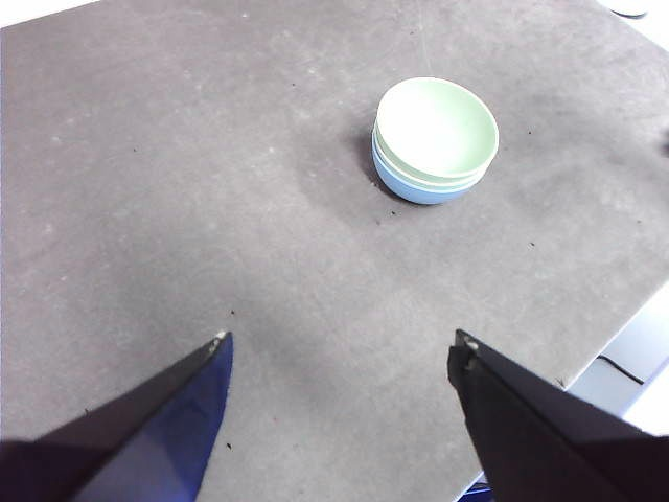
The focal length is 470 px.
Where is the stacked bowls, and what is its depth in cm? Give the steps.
Position in the image: (435, 140)
Endpoints: (371, 141), (499, 141)
Apparent span = 499 - 371 = 128 px
True span ≈ 14.8 cm
Depth = focal length · true span / apparent span = 470 · 14.8 / 128 = 54.3 cm
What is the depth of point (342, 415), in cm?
43.1
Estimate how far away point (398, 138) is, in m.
0.59
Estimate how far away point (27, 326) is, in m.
0.44
